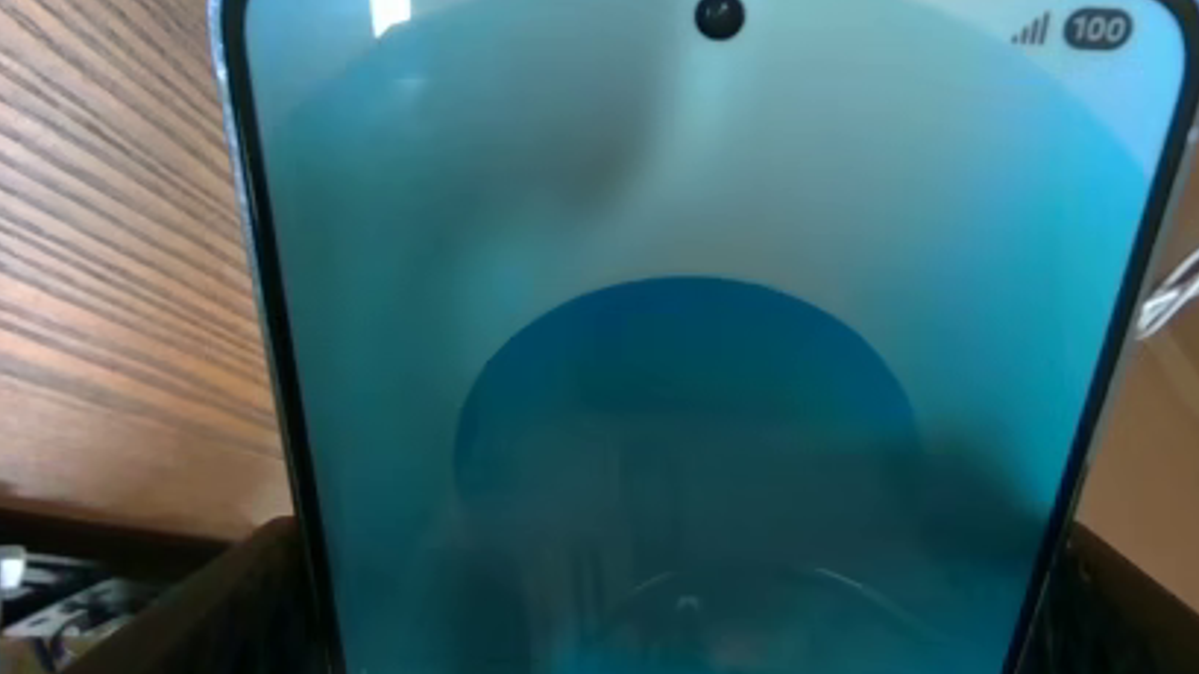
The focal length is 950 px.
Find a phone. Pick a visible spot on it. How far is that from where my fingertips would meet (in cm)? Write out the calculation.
Where the fingertips would meet: pixel (666, 570), depth ≈ 9.5 cm
Phone: pixel (710, 177), depth ≈ 7.2 cm
Forward = object depth - fingertip depth = 7.2 - 9.5 = -2.3 cm
Right of the fingertips ≈ 0.4 cm
Down from the fingertips ≈ -3.8 cm
Straight-line distance = √(forward² + right² + down²) = √((-2.3)² + 0.4² + (-3.8)²) = 4.5 cm
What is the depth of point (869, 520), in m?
0.085
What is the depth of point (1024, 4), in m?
0.067
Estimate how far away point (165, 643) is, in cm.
6.9
